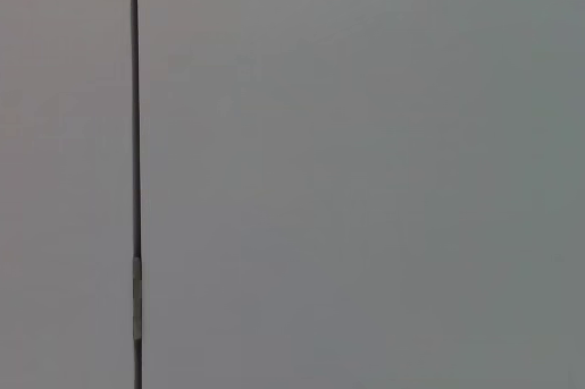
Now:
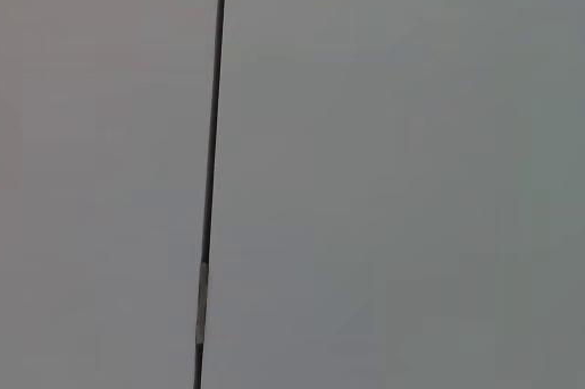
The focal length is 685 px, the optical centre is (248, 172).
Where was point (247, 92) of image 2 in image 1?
[168, 81]
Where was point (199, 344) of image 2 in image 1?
[137, 339]
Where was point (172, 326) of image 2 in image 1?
[108, 324]
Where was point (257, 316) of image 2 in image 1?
[194, 308]
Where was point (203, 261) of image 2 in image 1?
[136, 255]
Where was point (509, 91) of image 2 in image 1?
[428, 64]
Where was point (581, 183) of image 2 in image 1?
[503, 151]
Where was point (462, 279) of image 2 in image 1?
[395, 254]
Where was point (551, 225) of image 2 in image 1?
[477, 194]
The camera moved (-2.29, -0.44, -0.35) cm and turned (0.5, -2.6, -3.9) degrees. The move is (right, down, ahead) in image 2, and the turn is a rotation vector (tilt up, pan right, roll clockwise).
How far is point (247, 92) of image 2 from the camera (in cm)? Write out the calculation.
Match in image 1: (168, 81)
Lens distortion: small
With the camera's turn undone = (168, 81) rotated by (-0.5, 2.6, 3.9) degrees = (206, 83)
Parallax in x = 206 - 247 = -41 px
Pixels from centre = 206 - 248 = -42 px
Depth = (focal length · move right - pixels from centre · move ahead) / parallax = (685 · (-2.29) - (-42) · (-0.35)) / (-41) = (-1568.65 - 14.7) / (-41) = -1583.35 / (-41) = 38.6 cm
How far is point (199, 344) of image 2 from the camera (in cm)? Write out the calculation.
Match in image 1: (137, 339)
Lens distortion: small
With the camera's turn undone = (137, 339) rotated by (-0.5, 2.6, 3.9) degrees = (157, 337)
Parallax in x = 157 - 199 = -42 px
Pixels from centre = 157 - 248 = -91 px
Depth = (focal length · move right - pixels from centre · move ahead) / parallax = (685 · (-2.29) - (-91) · (-0.35)) / (-42) = (-1568.65 - 31.85) / (-42) = -1600.5 / (-42) = 38.1 cm
